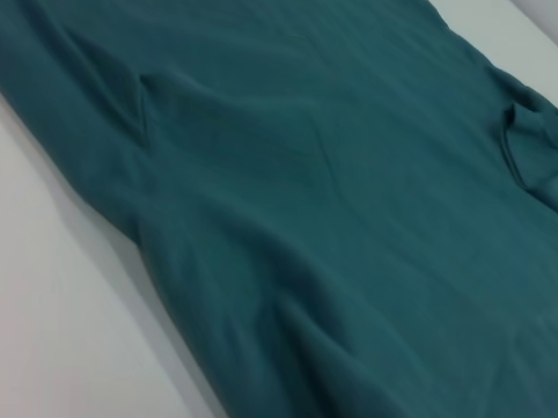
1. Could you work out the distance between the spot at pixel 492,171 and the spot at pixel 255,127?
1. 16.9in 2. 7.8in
2.
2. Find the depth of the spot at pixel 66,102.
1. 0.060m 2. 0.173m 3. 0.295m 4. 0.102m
3.
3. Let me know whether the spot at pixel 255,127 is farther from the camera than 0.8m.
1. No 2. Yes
1.
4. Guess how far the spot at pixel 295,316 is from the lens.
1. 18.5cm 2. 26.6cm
2.
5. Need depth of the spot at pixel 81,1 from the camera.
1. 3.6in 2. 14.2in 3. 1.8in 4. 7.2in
2.
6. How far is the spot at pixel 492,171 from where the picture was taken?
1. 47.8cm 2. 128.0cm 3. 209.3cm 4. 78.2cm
1.
